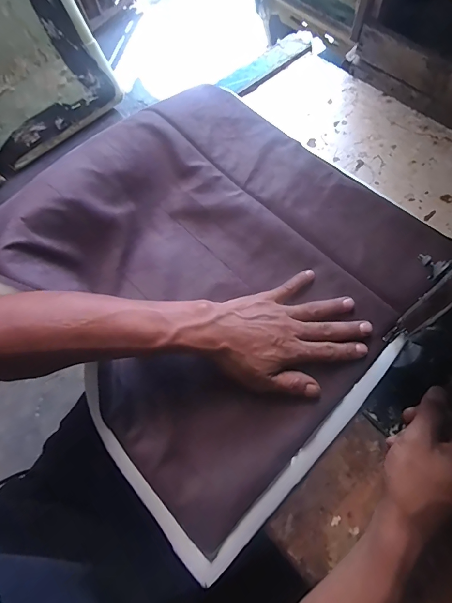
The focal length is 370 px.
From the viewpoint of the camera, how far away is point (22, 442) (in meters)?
1.134

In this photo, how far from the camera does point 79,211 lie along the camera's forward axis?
1.494 ft

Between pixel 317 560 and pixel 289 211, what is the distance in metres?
0.383

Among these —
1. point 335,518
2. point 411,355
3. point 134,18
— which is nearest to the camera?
point 335,518

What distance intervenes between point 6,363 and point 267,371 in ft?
0.781

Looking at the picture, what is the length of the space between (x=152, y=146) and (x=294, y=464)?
0.437 metres

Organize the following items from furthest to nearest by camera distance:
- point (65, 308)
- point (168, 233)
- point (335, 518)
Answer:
point (168, 233)
point (335, 518)
point (65, 308)

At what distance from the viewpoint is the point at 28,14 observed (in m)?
1.196

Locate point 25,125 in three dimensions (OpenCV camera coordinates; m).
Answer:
(-0.756, -0.673, 1.378)

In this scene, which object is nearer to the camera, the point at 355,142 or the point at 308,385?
the point at 308,385

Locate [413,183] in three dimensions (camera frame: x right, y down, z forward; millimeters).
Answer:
(272, -172, 505)

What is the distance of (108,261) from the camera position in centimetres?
46.7

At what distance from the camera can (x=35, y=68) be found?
1.295m

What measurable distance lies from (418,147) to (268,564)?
599 millimetres

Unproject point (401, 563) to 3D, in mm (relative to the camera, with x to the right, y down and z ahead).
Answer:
(140, 205, 307)

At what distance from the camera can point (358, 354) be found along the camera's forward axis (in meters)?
0.411

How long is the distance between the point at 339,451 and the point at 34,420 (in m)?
1.031

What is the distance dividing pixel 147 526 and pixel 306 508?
0.229 meters

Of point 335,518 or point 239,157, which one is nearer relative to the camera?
point 335,518

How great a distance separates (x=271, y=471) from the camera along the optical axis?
382mm

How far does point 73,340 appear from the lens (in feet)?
1.106

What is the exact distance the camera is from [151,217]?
49.7 centimetres
